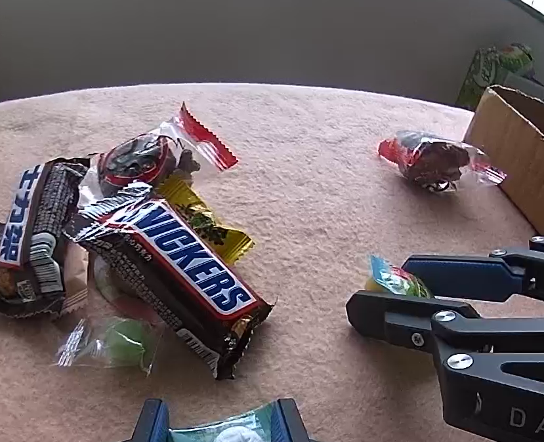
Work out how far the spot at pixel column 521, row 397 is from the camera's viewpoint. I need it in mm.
71 millimetres

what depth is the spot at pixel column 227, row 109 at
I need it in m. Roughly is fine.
0.28 metres

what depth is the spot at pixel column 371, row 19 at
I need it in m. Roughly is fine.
0.75 metres

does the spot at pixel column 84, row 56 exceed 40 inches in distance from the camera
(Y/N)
N

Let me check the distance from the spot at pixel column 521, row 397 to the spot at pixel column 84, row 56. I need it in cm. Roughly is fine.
74 centimetres

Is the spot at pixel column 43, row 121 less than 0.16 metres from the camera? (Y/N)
N

